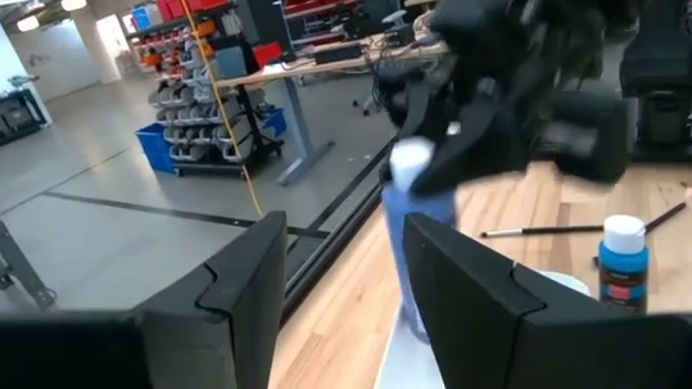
The along-axis distance from the fingertips to the blue paint bottle seen at column 622, row 248 works out to 193 mm.
To be in line with the blue paint bottle seen at column 622, row 248, the fingertips should slide 241 mm to the right.
